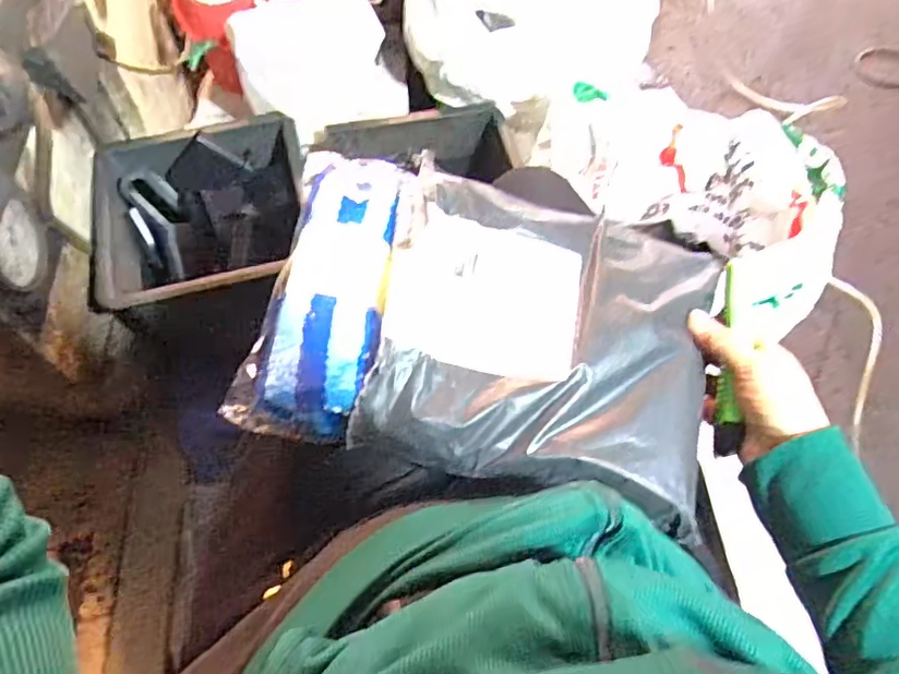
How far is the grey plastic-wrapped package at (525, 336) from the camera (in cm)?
43.1
